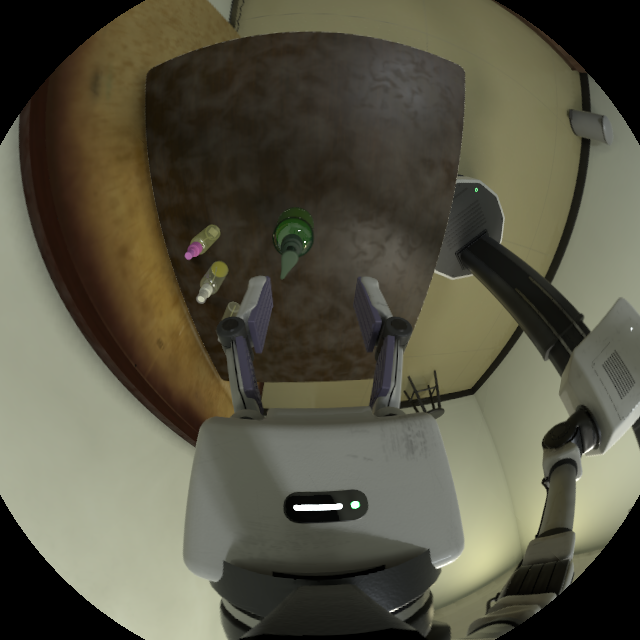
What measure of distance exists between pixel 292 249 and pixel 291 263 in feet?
0.058

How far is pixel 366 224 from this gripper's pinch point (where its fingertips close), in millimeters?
315

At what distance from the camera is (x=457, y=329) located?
168.7cm

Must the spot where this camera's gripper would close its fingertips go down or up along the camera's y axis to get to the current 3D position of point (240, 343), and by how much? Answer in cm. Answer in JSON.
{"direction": "down", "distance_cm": 2.1}

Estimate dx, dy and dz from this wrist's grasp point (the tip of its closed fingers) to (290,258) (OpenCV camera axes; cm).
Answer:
(-3.2, -6.4, 12.4)

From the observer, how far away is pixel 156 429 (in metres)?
0.378

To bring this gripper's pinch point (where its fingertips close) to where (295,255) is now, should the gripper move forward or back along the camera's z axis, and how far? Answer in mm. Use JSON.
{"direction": "forward", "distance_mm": 122}

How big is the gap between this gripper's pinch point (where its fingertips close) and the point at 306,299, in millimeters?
360

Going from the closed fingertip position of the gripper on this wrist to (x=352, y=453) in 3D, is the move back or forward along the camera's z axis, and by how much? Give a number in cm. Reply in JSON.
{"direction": "back", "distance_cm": 8.9}

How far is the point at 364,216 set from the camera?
37.3cm

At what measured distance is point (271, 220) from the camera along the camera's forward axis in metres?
0.370

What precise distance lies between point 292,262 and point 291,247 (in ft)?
0.096

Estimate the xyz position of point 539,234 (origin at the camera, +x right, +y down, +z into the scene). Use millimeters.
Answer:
(1789, -697, 1046)

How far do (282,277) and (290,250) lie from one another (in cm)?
4.2

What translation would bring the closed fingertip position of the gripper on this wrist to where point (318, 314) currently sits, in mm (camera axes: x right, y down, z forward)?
(0, -2, 388)

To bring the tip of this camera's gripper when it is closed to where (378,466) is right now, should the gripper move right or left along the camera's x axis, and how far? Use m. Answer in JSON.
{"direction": "right", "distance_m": 0.018}

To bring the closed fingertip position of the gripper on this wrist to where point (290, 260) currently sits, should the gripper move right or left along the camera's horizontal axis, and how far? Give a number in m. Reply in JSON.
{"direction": "left", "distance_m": 0.032}

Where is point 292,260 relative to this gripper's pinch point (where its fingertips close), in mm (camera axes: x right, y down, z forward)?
(-30, -62, 126)

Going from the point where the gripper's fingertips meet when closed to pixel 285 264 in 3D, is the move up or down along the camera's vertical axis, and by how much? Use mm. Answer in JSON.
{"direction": "up", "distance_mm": 58}

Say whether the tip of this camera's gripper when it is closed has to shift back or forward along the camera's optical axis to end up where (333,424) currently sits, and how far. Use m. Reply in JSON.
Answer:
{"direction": "back", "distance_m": 0.082}
